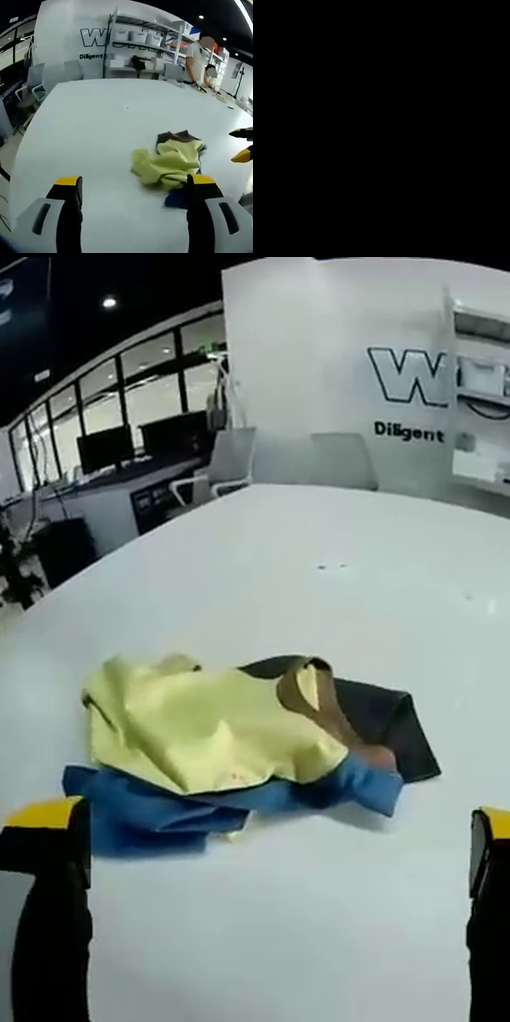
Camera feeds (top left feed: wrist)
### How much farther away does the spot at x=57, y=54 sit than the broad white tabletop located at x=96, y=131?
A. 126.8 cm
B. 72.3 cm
A.

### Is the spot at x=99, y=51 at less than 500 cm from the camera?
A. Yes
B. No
A.

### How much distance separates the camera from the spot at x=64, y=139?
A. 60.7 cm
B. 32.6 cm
B.

